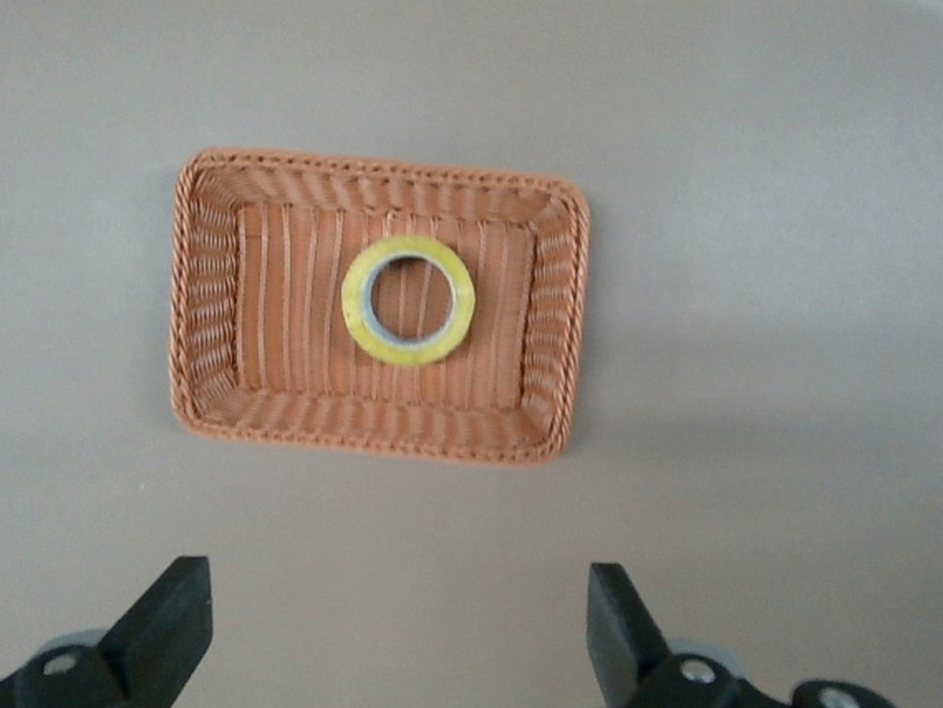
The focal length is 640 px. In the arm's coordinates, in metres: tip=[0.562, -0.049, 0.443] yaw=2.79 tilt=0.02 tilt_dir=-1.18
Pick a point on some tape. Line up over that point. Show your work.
Tape: pixel (386, 347)
Going straight down, the gripper lands at: (435, 385)
Gap right in the image ~ -0.040 m
Gap up in the image ~ 0.041 m
Image right, in the arm's axes = (cos(yaw), sin(yaw)) = (cos(2.79), sin(2.79)) = (-0.939, 0.344)
Image up, in the arm's axes = (-sin(yaw), cos(yaw)) = (-0.344, -0.939)
Move = gap right * image right + gap up * image up = -0.040 * (-0.939, 0.344) + 0.041 * (-0.344, -0.939) = (0.023, -0.052) m
New position = tip + move = (0.562, -0.049) + (0.023, -0.052) = (0.585, -0.101) m
Length of the move = sqrt(0.023**2 + (-0.052)**2) = 0.057 m
Already lined up (within 0.02 m)? 0.057 >= 0.02, so no
